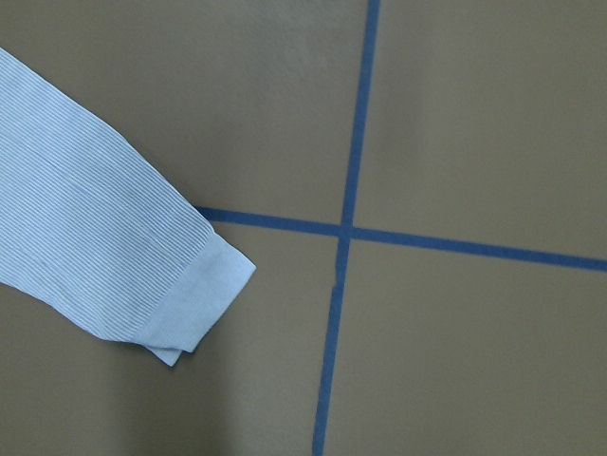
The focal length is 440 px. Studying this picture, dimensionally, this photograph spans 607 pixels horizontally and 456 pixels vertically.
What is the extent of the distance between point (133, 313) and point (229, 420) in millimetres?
117

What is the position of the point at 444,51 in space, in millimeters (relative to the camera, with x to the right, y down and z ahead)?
(116, -145, 363)

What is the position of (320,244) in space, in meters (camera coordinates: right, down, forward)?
(0.013, 0.015, 0.360)

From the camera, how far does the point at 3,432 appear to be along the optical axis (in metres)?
0.348

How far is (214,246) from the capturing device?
35.3cm

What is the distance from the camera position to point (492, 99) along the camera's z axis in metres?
0.367

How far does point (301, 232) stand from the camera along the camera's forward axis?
35.9 centimetres

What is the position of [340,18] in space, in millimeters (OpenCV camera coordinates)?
(29, -169, 356)

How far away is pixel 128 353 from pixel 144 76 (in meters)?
0.222

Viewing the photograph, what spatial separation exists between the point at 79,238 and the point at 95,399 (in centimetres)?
13.0

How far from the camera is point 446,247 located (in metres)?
0.367

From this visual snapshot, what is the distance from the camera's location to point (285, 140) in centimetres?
35.6

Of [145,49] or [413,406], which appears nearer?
[145,49]

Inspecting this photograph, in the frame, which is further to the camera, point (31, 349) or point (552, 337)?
point (552, 337)

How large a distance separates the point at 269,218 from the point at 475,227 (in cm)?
17.2

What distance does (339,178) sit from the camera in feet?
1.180

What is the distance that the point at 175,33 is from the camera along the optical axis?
0.348 metres

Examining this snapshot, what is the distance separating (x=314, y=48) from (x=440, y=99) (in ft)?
0.367

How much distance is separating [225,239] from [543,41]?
0.314 metres

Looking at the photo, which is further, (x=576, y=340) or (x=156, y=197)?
(x=576, y=340)

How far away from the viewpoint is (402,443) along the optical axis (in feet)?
1.215
